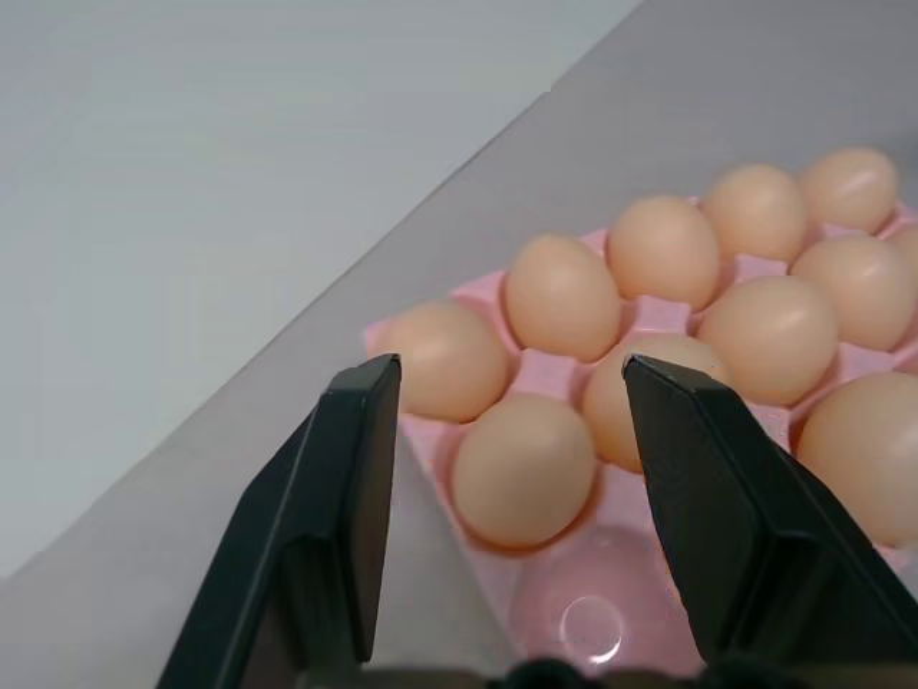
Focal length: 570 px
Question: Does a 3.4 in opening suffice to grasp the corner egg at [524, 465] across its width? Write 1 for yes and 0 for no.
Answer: 1

